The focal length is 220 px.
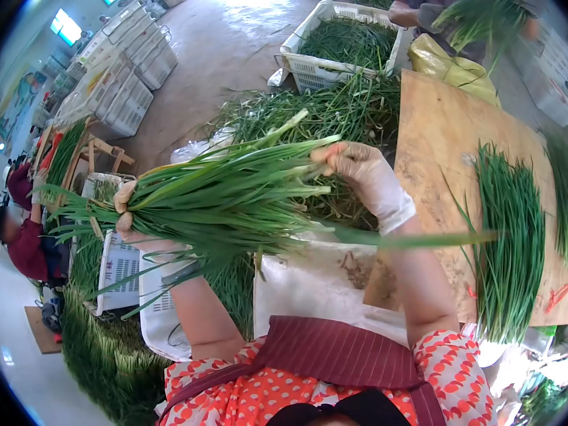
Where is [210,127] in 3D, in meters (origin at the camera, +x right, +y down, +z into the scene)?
(-0.423, -0.487, 1.137)

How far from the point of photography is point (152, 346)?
0.561 meters

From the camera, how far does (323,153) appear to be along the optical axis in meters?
0.246

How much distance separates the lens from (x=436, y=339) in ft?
0.608

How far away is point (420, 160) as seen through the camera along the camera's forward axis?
0.380 m

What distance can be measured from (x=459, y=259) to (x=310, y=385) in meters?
0.352

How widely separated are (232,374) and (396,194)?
0.290m

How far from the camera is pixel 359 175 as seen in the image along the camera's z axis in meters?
0.241

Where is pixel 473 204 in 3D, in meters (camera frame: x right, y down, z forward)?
(0.388, -0.017, 0.321)

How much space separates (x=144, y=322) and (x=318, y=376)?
27.54 inches

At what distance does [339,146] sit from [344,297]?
0.887 feet

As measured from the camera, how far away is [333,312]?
1.060 feet

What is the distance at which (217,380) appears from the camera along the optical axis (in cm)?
18.6

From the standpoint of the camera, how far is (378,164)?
238 millimetres

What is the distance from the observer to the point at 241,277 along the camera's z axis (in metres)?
0.708

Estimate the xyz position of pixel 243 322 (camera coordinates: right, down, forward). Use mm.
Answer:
(-150, 400, 721)
